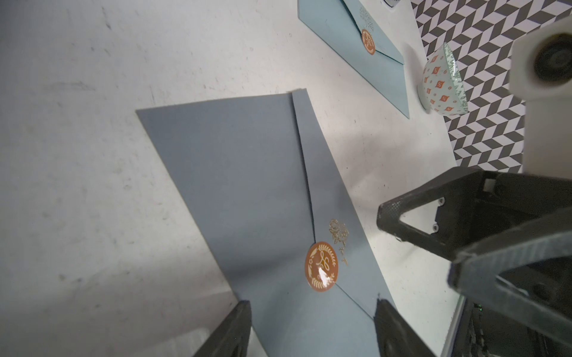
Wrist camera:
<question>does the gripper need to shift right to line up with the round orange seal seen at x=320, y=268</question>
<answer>Yes</answer>
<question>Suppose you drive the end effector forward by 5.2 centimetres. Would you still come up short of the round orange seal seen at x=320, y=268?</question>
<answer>No</answer>
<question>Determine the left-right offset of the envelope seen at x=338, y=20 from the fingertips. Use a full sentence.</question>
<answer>The lateral move that lines the hand up with the envelope seen at x=338, y=20 is 1.5 inches to the right.</answer>
